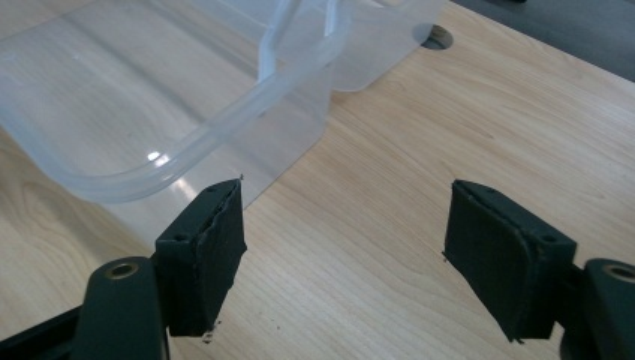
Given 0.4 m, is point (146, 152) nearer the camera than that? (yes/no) Yes
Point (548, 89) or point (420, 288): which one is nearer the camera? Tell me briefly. Between point (548, 89) and point (420, 288), the lens is nearest to point (420, 288).
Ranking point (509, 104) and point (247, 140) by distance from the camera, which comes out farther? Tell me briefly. Depth comparison of point (509, 104) and point (247, 140): the farther is point (509, 104).
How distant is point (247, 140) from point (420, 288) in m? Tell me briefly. The Euclidean distance from point (420, 288) to point (247, 140) measures 0.176 m.
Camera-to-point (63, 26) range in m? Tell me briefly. Along the camera's viewing axis, point (63, 26) is 0.337 m out.
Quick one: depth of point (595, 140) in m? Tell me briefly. The camera sees point (595, 140) at a depth of 0.308 m.
